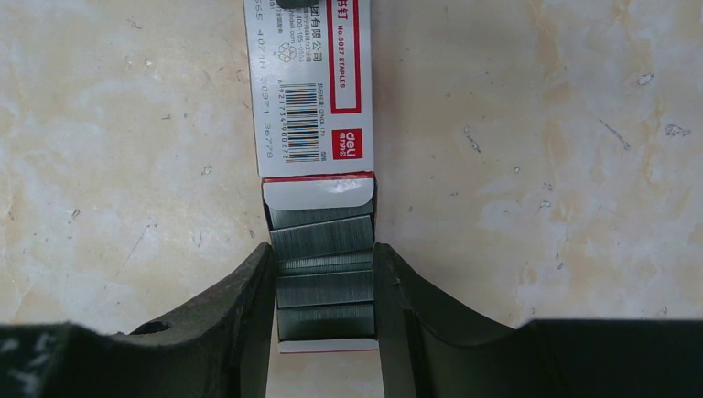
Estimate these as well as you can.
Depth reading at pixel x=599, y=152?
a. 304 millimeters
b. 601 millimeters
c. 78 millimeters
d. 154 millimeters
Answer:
d.
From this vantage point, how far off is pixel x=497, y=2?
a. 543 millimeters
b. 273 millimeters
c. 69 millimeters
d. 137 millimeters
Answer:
d.
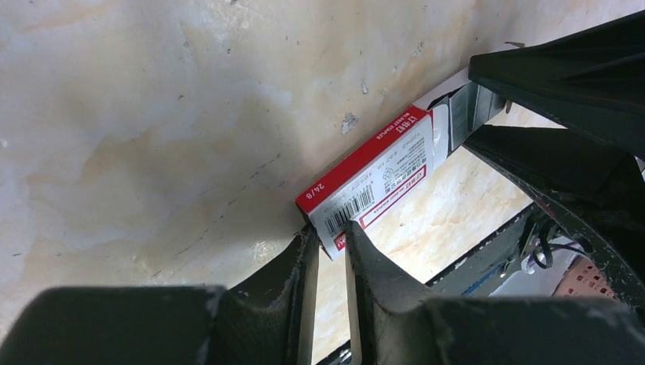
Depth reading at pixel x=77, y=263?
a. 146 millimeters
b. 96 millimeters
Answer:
b.
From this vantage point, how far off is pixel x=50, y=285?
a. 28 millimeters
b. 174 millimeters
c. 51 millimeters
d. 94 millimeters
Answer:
d.
